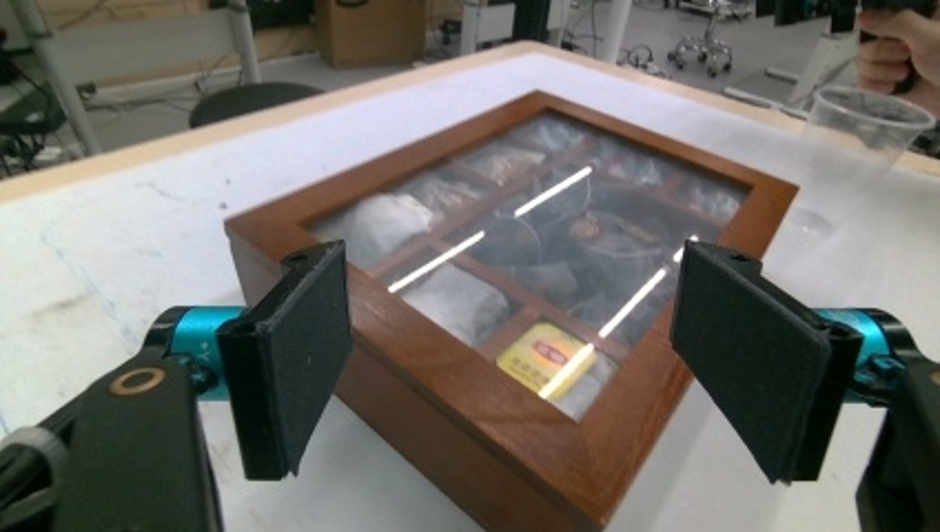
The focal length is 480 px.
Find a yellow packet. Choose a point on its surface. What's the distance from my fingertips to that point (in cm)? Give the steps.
Where the fingertips would meet: pixel (511, 298), depth ≈ 11.4 cm
Yellow packet: pixel (546, 360), depth ≈ 18.2 cm
Forward = object depth - fingertip depth = 18.2 - 11.4 = 6.8 cm
Right of the fingertips ≈ 1.9 cm
Down from the fingertips ≈ 2.8 cm
Straight-line distance = √(forward² + right² + down²) = √(6.8² + 1.9² + 2.8²) = 7.6 cm
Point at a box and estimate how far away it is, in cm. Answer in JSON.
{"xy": [513, 227], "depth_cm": 25.0}
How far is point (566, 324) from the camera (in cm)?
19.8
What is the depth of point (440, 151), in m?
0.292
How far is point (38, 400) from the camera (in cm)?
20.6
